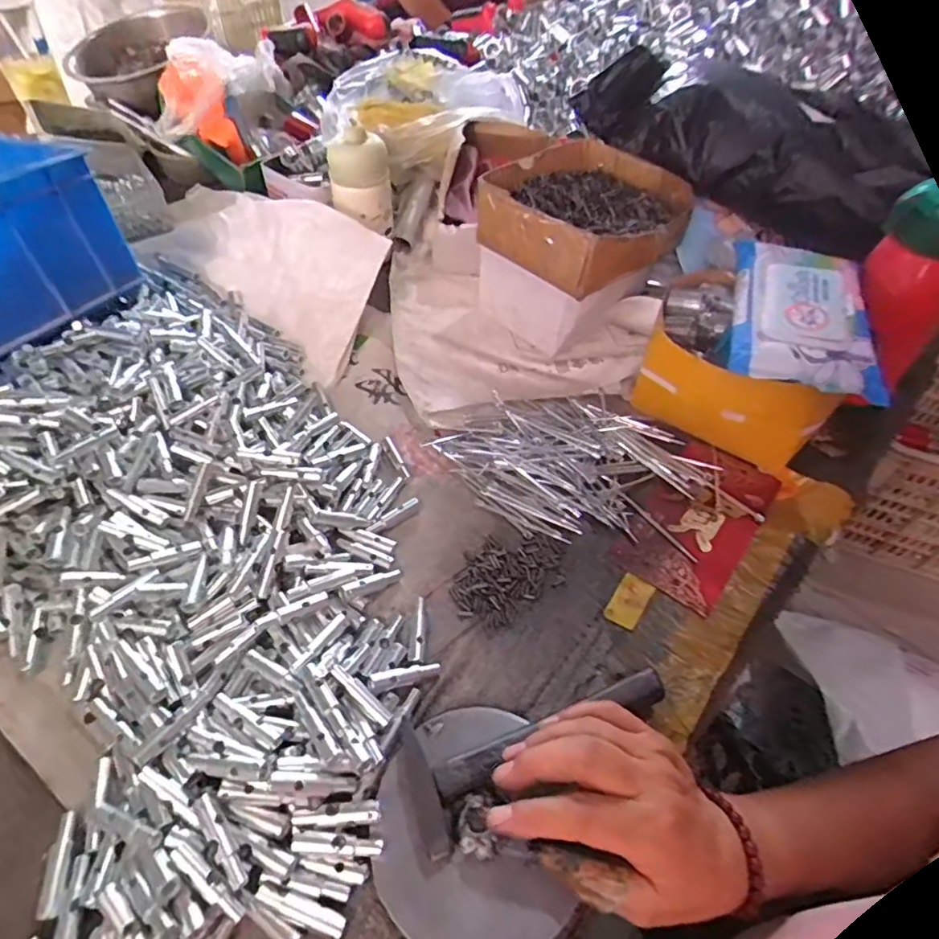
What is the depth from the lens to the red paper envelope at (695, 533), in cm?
49.8
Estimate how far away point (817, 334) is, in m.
0.476
